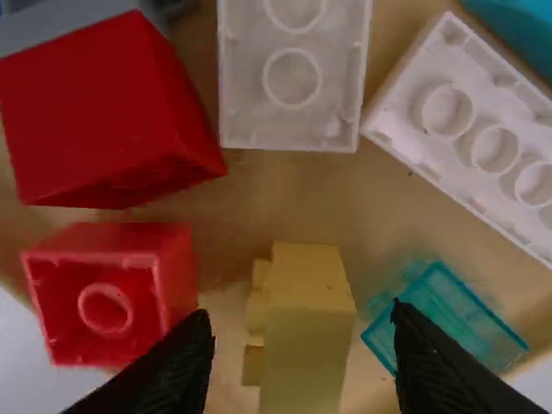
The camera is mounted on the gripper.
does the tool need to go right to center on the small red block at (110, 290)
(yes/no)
No.
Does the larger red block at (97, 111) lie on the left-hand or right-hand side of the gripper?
left
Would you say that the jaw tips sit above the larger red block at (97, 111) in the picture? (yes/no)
No.
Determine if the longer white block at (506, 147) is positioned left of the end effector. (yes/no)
No.
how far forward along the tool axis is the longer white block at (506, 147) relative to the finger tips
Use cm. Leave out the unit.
1.2
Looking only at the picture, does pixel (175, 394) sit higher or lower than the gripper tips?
Lower.
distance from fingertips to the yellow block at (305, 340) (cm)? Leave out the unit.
2.0
